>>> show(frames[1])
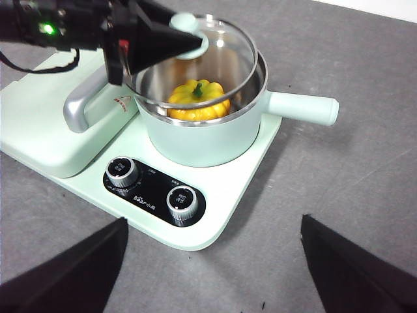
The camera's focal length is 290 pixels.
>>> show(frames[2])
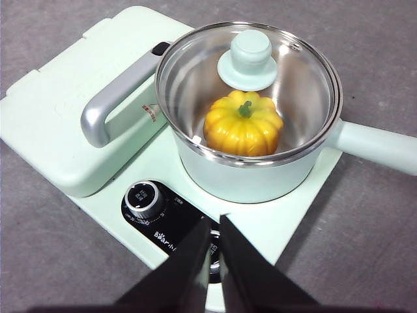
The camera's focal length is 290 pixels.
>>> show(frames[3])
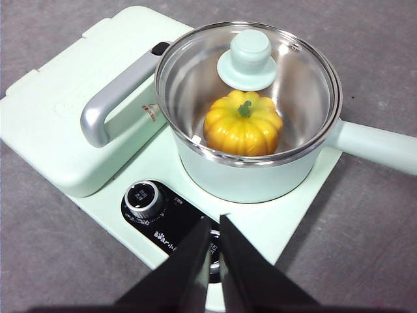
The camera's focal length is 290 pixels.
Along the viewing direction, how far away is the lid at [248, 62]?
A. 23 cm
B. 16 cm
A. 23 cm
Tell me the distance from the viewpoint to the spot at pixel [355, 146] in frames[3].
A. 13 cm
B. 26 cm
B. 26 cm
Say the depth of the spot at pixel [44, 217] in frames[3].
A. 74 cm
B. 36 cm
B. 36 cm
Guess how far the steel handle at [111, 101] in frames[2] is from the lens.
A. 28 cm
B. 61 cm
A. 28 cm
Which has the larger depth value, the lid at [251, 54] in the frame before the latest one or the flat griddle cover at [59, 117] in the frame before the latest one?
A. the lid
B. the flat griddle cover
B. the flat griddle cover
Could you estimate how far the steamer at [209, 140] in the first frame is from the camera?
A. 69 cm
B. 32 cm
B. 32 cm
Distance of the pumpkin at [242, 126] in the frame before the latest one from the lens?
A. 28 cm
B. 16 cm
A. 28 cm
